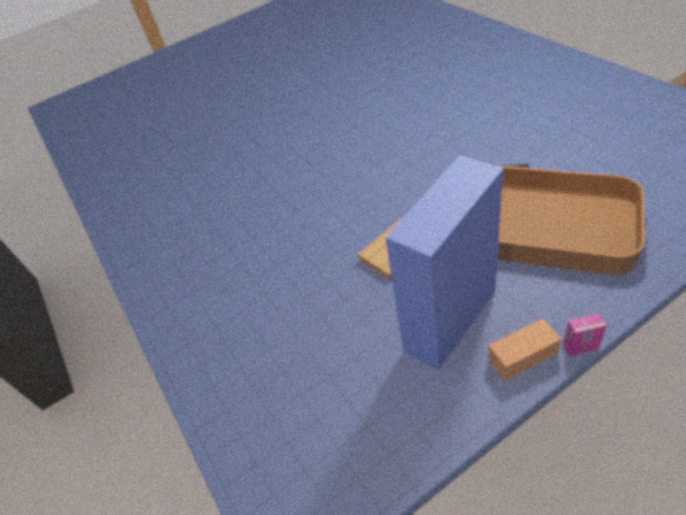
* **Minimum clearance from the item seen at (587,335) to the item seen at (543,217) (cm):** 11.8 centimetres
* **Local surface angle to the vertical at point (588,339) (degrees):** 0 deg
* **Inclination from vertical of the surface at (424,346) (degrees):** 0 deg
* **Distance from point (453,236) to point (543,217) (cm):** 36.9 centimetres
